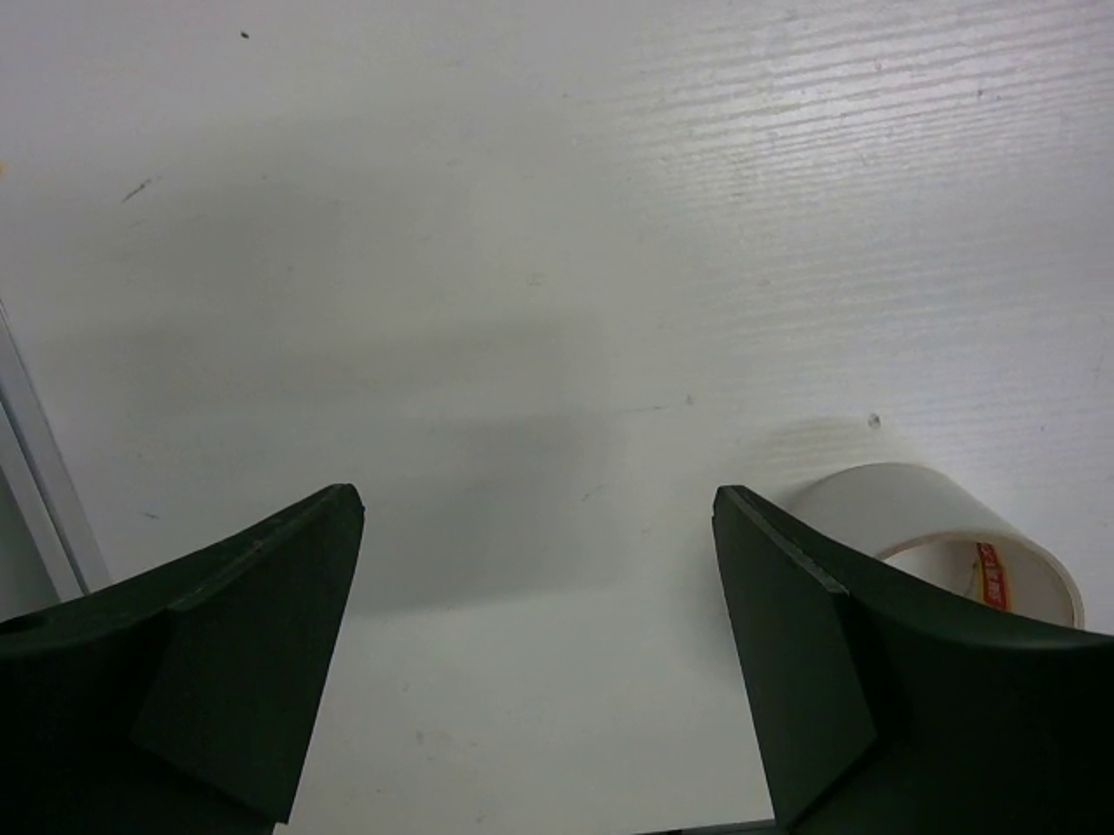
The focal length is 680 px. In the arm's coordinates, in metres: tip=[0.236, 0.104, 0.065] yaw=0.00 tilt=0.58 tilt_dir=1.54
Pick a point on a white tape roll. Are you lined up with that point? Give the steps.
White tape roll: at (902, 514)
Spot straight below the gripper: (539, 414)
Error right in the picture ~ 0.104 m
Error up in the picture ~ -0.022 m
Picture right, in the arm's axes = (cos(yaw), sin(yaw)) = (cos(0.00), sin(0.00)) = (1.000, 0.000)
Picture up, in the arm's axes = (-sin(yaw), cos(yaw)) = (0.000, 1.000)
Move = error right * picture right + error up * picture up = 0.104 * (1.000, 0.000) + (-0.022) * (0.000, 1.000) = (0.104, -0.022) m
Target = tip + move = (0.236, 0.104) + (0.104, -0.022) = (0.340, 0.082) m
Distance to move = sqrt(0.104**2 + (-0.022)**2) = 0.106 m
Lined up (within 0.02 m)? 0.106 >= 0.02, so no
